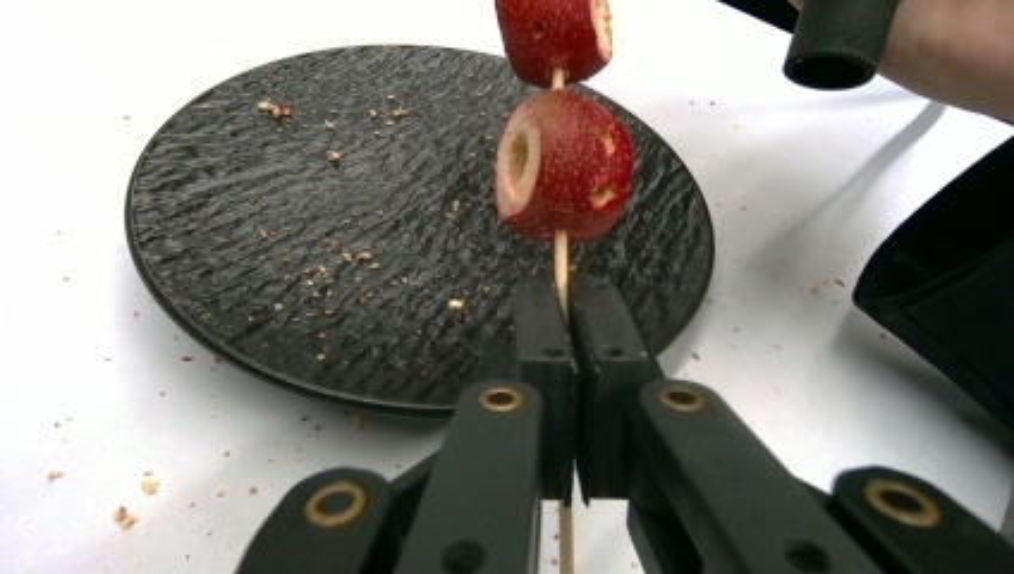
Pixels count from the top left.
Teleop here, how wide is the cored red fruit at column 565, row 149 so I can set the jaws? about 2.6 cm
Roughly how far is the cored red fruit at column 565, row 149 from the black round plate at column 333, row 269 in the actual scene? about 10.7 cm
Need to know the nearer one: the cored red fruit at column 565, row 149 or the black round plate. the cored red fruit
